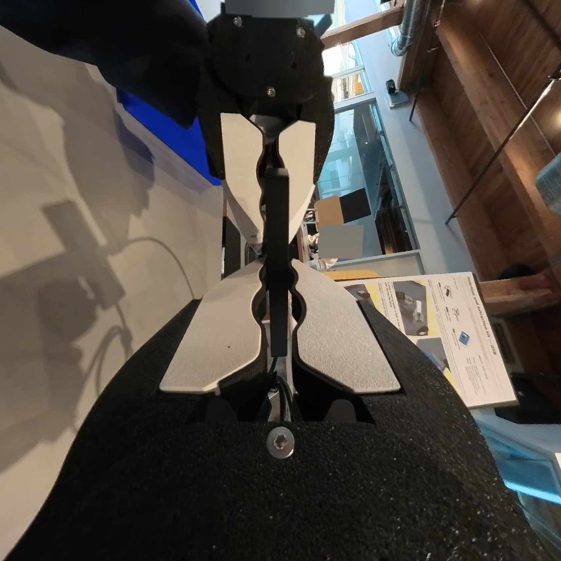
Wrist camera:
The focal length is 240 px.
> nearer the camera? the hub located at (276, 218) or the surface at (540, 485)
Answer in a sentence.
In this photo, of the hub located at (276, 218) and the surface at (540, 485), the one closer to the camera is the hub located at (276, 218).
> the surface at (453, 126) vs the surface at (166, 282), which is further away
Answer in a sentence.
Between the surface at (453, 126) and the surface at (166, 282), the one lying at greater depth is the surface at (453, 126).
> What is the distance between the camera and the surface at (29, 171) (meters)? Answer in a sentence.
From the lens, the surface at (29, 171) is about 0.22 metres away.
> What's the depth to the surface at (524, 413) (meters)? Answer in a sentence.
The picture puts the surface at (524, 413) at a depth of 2.64 metres.
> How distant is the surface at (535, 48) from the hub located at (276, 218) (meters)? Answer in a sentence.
The real-world distance between the hub located at (276, 218) and the surface at (535, 48) is approximately 4.48 metres.
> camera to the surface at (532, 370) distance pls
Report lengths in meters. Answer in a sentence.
The distance from the camera to the surface at (532, 370) is 2.99 metres.
